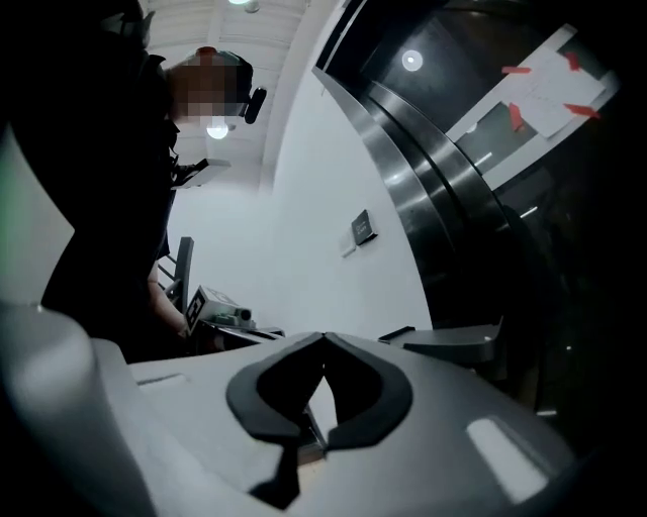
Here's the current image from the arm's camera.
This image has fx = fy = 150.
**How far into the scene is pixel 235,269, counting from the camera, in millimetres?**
Pixel 235,269 sits about 2692 millimetres away.

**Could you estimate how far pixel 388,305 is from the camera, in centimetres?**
Approximately 36.3 centimetres.

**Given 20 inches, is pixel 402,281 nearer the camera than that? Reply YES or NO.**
YES

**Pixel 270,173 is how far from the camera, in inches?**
140.3 inches, roughly.

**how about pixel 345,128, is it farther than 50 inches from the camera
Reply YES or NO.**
NO

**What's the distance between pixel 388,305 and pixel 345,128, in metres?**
Around 0.753 metres, point to point.

